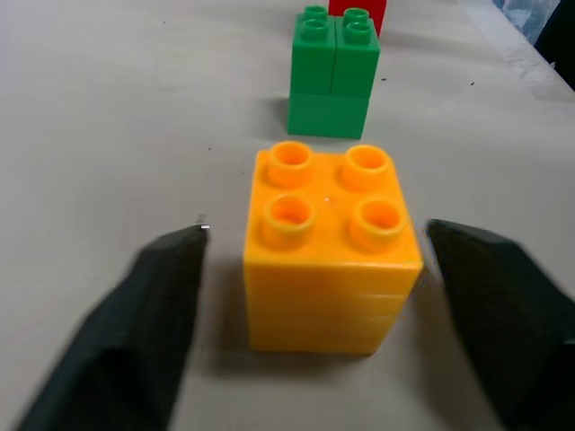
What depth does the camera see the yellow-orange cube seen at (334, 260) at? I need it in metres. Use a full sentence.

The yellow-orange cube seen at (334, 260) lies at roughly 0.06 m from the camera.

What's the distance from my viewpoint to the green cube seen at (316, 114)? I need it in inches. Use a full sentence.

The estimated depth of the green cube seen at (316, 114) from the camera is 5 in.

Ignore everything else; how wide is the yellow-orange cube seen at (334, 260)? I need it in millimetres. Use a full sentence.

The real width of the yellow-orange cube seen at (334, 260) is roughly 33 mm.

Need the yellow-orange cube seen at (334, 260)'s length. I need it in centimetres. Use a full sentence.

Tip to tip, the yellow-orange cube seen at (334, 260) measures about 5 cm.

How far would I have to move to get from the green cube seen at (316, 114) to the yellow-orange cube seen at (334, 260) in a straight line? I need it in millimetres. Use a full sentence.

The estimated distance from the yellow-orange cube seen at (334, 260) to the green cube seen at (316, 114) is 87 mm.

